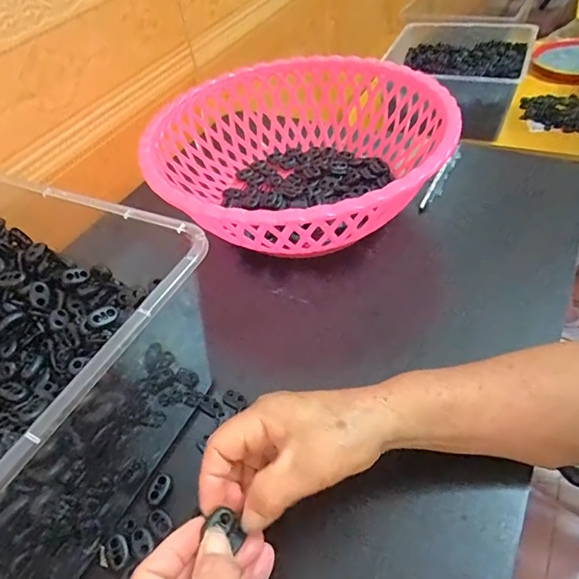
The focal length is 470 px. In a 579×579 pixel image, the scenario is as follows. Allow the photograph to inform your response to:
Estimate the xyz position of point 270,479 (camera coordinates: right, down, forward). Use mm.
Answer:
(-10, 103, 254)

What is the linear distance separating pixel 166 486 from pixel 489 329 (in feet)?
3.724

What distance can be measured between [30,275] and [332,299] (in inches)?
39.50

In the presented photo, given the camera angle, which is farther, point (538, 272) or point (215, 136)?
point (538, 272)

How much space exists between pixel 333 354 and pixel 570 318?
62.2cm

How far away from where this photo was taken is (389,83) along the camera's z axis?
1.689ft

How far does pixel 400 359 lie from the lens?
1364 millimetres

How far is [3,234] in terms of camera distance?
0.381 m

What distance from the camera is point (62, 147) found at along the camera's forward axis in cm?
50.8

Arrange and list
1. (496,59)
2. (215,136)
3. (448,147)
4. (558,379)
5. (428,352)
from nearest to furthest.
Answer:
1. (558,379)
2. (448,147)
3. (215,136)
4. (496,59)
5. (428,352)

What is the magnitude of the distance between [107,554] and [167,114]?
0.409 metres

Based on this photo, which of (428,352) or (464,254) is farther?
(428,352)

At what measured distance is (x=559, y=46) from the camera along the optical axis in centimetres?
110.8

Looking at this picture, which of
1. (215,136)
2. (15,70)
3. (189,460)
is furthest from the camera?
(215,136)

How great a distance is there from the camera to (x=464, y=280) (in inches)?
47.98

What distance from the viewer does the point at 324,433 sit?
259mm

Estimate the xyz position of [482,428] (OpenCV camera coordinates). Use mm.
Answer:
(117, 85, 284)

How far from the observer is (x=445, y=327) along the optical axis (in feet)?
4.247

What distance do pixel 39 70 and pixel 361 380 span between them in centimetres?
115.1

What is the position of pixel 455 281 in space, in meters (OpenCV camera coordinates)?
(0.434, -0.021, 1.227)

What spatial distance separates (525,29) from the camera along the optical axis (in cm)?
97.1

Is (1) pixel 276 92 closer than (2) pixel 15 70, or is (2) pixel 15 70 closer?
(2) pixel 15 70

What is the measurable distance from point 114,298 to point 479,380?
0.861 ft
